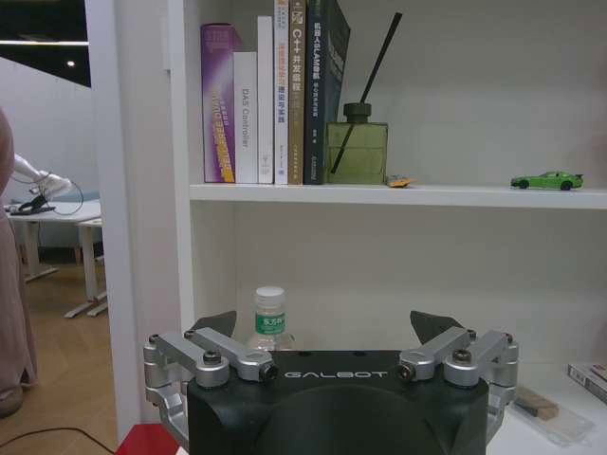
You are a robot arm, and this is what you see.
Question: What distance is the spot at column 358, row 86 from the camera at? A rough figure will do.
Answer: 654mm, roughly.

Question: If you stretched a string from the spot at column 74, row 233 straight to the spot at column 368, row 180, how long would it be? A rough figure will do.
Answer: Approximately 4375mm.

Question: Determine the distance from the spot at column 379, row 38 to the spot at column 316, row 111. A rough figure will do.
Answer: Straight line: 260mm.

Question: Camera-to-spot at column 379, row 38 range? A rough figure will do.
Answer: 638mm from the camera.

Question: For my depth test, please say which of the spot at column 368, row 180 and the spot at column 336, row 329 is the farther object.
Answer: Probably the spot at column 336, row 329.

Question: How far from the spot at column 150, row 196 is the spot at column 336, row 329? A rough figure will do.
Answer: Best guess: 442mm.

